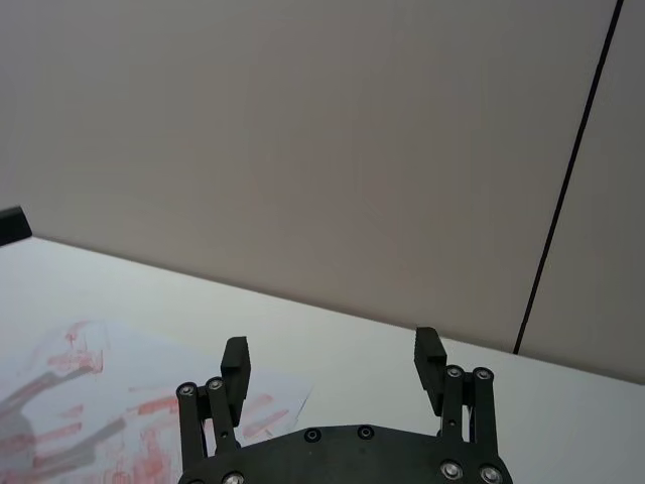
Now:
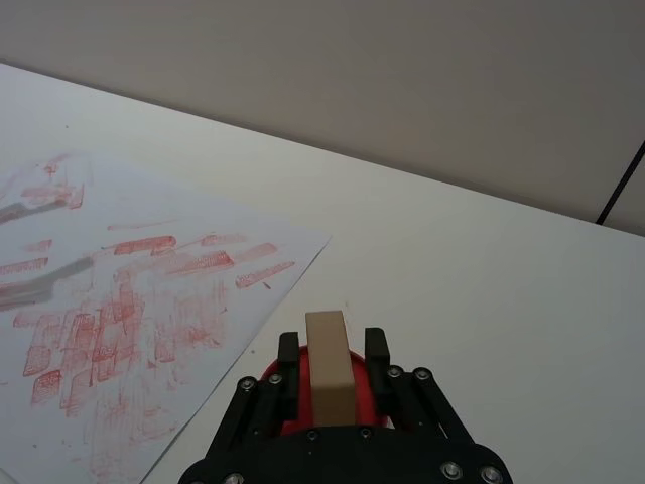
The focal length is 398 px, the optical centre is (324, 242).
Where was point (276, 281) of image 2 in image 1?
[275, 428]
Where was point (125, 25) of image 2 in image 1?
[134, 208]
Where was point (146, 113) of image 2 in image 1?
[148, 276]
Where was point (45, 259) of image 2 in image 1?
[79, 424]
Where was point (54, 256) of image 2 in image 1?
[87, 421]
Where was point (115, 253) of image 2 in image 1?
[139, 414]
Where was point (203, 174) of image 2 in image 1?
[203, 334]
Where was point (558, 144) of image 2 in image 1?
[476, 296]
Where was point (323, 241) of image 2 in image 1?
[308, 389]
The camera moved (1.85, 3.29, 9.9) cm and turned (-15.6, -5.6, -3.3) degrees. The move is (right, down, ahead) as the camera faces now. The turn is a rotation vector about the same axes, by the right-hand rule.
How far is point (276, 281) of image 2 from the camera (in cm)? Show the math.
Match in image 1: (275, 428)
Lens distortion: small
With the camera's turn undone = (275, 428) rotated by (15.6, 5.6, 3.3) degrees = (310, 306)
Disparity in x = 310 - 276 = 34 px
Pixels from centre = 310 - 324 = -14 px
Depth = (focal length × move right - pixels from centre × move ahead) / disparity = (398 × 1.85 - (-14) × 9.9) / 34 = (736.3 - (-138.6)) / 34 = 874.9 / 34 = 25.7 cm
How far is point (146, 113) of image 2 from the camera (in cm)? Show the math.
Match in image 1: (148, 276)
Lens distortion: small
With the camera's turn undone = (148, 276) rotated by (15.6, 5.6, 3.3) degrees = (192, 158)
Disparity in x = 192 - 146 = 46 px
Pixels from centre = 192 - 324 = -132 px
Depth = (focal length × move right - pixels from centre × move ahead) / disparity = (398 × 1.85 - (-132) × 9.9) / 46 = (736.3 - (-1306.8)) / 46 = 2043.1 / 46 = 44.4 cm
